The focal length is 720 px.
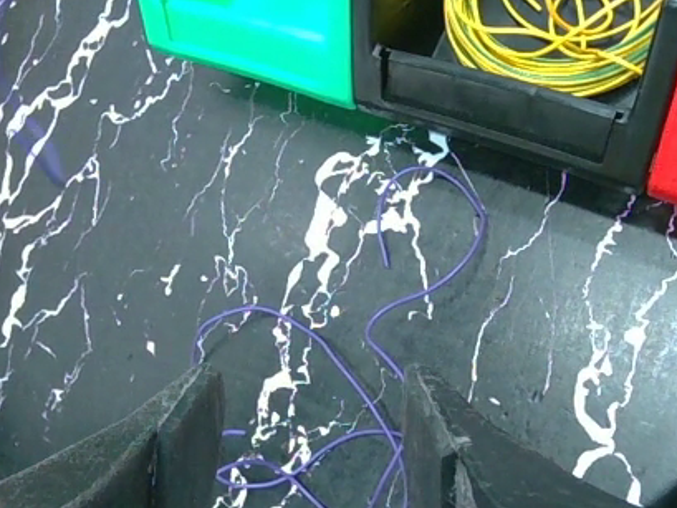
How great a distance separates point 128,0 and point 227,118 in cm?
11.3

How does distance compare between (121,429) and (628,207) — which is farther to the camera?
(628,207)

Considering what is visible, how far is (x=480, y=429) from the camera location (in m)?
0.102

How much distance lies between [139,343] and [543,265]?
196 mm

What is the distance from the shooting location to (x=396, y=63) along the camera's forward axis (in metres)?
0.281

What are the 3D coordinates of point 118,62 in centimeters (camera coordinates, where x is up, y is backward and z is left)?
(10.7, -41.1, 12.4)

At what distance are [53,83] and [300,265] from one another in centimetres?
20.8

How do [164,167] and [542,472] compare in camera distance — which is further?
[164,167]

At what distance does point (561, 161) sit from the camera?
260 mm

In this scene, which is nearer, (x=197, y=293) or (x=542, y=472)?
(x=542, y=472)

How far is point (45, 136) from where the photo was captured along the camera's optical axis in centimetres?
41.8

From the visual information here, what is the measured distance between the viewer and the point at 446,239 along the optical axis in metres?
0.303

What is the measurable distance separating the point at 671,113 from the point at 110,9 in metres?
0.324

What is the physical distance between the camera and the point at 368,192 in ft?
1.064

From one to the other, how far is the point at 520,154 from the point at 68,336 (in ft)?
0.804

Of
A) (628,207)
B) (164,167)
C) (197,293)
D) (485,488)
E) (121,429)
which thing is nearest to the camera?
(485,488)

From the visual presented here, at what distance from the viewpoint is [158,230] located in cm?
36.7

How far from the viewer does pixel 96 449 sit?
0.313ft

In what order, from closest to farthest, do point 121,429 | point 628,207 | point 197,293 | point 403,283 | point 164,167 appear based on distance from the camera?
point 121,429, point 628,207, point 403,283, point 197,293, point 164,167

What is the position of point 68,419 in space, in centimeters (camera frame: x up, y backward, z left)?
(-8.4, -35.7, 13.6)

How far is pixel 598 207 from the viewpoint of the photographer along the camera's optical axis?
281mm

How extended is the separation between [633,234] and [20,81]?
0.361 metres

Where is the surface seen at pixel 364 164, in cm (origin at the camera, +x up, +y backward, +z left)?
(4.0, -32.9, -1.2)
